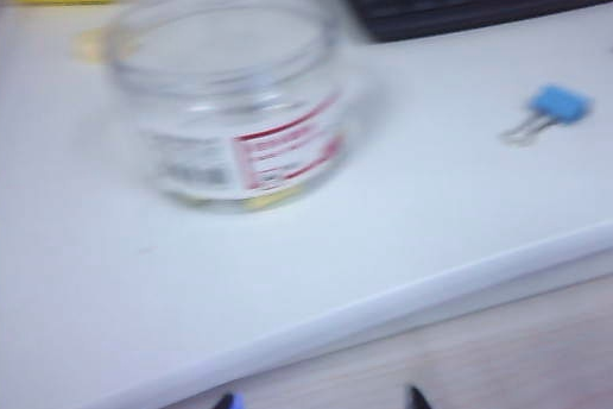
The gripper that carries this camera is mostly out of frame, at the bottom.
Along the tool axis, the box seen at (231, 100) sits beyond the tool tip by 13.2 centimeters.
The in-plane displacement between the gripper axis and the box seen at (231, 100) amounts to 4.8 centimeters left and 0.9 centimeters up.
